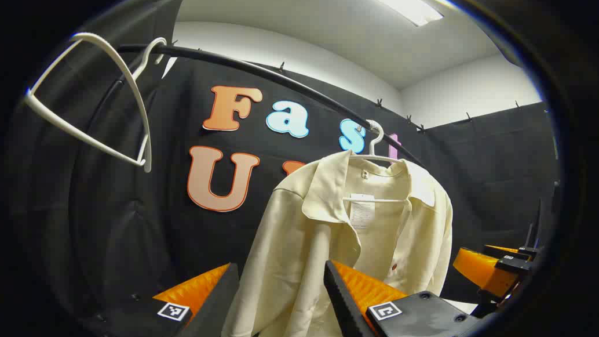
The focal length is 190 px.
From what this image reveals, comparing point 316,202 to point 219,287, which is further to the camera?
point 316,202

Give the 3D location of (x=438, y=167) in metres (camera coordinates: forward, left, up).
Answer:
(1.296, -1.235, 0.039)

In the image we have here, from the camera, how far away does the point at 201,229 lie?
64.8 cm

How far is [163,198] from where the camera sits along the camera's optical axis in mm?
645

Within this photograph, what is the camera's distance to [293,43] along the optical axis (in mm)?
1532

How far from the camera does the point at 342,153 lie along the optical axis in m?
0.389

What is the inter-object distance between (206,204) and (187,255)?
289 mm

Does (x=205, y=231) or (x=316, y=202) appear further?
(x=205, y=231)

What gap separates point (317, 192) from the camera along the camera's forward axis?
348 millimetres

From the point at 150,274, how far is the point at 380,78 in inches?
128.99

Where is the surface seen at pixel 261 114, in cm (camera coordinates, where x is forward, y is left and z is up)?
(89.0, 18.7, 31.3)

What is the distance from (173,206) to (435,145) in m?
1.960

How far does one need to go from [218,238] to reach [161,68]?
1.041 metres

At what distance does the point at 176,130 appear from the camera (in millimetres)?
720

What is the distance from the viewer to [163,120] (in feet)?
2.249

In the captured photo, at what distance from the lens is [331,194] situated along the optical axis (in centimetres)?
34.5

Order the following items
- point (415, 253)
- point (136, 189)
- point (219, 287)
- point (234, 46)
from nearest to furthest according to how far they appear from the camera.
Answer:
point (219, 287) < point (415, 253) < point (136, 189) < point (234, 46)

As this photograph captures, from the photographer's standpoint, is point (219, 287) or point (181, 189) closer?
point (219, 287)

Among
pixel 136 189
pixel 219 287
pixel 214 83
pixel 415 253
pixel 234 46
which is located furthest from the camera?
pixel 234 46

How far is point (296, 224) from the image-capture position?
0.347 m

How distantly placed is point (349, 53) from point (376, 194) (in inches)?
89.96

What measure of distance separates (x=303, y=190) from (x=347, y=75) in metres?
2.026

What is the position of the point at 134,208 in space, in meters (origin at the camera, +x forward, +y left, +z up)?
(0.543, 0.705, -0.182)
